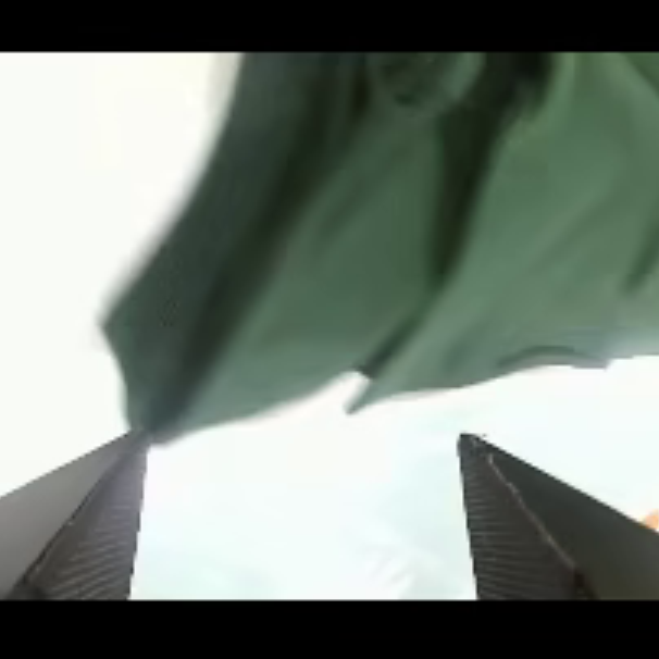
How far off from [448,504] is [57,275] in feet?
0.827

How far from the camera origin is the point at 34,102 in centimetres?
20.7

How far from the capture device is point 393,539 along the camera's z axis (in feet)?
1.282

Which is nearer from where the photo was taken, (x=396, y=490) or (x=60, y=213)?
(x=60, y=213)

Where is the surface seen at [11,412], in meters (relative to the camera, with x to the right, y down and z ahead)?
(-0.098, 0.026, 0.238)

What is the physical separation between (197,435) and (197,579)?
0.071 meters

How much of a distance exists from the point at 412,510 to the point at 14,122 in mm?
266

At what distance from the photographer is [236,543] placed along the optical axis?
1.065ft

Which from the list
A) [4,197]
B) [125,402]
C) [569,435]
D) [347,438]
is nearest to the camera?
[4,197]

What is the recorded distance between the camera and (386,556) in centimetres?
39.3

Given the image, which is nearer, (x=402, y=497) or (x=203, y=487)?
(x=203, y=487)

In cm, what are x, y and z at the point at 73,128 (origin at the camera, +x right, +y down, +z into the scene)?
(-7.1, -5.5, 21.6)

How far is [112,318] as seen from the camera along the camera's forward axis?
24.7 cm

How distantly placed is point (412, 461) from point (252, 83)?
0.680 ft

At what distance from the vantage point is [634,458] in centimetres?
51.5

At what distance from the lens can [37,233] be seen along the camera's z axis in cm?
22.1

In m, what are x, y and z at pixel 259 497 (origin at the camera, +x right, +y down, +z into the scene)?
(-0.029, 0.069, 0.322)

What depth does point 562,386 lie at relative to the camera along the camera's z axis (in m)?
0.428

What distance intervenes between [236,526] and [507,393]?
0.158 metres

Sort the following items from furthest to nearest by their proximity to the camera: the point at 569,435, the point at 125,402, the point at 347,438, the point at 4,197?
the point at 569,435 → the point at 347,438 → the point at 125,402 → the point at 4,197

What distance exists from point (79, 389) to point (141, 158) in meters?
0.077

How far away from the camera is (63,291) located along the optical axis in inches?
9.16

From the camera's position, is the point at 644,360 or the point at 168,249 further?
the point at 644,360
